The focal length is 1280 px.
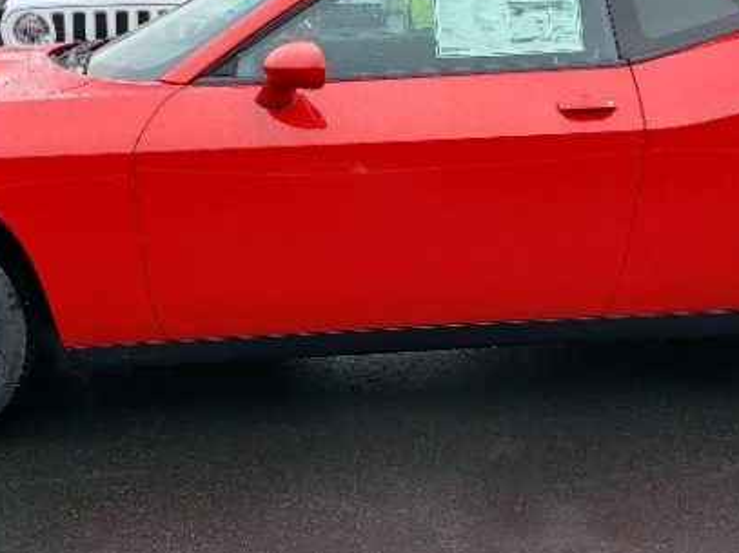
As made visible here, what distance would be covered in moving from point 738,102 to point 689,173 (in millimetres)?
276

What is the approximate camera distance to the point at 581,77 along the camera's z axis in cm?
399

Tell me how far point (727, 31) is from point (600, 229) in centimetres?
79

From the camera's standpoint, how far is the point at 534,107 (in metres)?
3.94

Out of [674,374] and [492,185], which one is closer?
[492,185]

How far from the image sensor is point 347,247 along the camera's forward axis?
397 cm

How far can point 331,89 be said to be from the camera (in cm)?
395

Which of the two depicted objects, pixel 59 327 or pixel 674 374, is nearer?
pixel 59 327

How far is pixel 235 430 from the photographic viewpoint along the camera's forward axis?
4.31m

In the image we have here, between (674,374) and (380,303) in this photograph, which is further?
(674,374)

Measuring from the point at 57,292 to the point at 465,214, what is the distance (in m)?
1.29

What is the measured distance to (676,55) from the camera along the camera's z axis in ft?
13.3

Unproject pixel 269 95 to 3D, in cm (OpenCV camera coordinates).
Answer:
(-30, -55, 386)

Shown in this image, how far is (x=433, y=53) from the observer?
4.04 meters

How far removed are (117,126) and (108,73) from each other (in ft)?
1.28

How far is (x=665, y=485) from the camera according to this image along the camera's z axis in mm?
3847

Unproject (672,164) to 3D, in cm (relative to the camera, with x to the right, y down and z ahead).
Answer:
(96, -36, 399)

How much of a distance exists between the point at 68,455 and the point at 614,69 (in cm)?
213

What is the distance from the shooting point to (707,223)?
4.09m

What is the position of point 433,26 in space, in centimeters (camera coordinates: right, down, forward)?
(20, -80, 406)

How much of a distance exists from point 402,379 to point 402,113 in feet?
4.02
